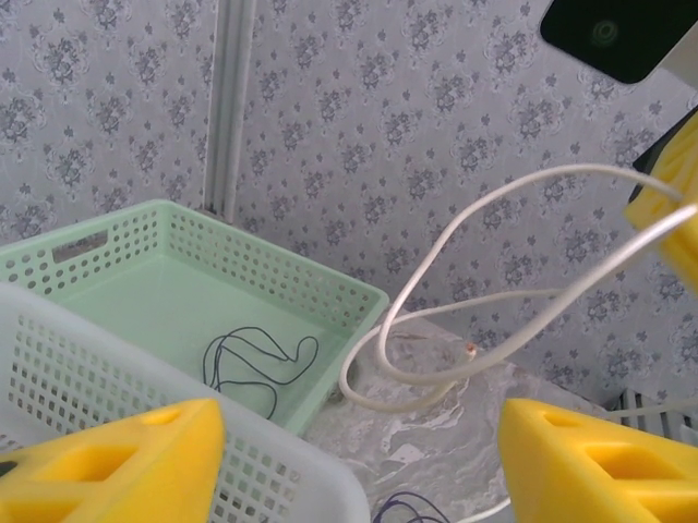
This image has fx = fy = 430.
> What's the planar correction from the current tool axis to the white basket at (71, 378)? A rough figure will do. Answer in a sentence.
To center the white basket at (71, 378) on the tool axis, the gripper moves 8 in left and 5 in down.
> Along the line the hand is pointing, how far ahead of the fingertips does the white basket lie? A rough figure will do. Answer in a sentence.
The fingertips would draw level with the white basket after a forward move of 7 in.
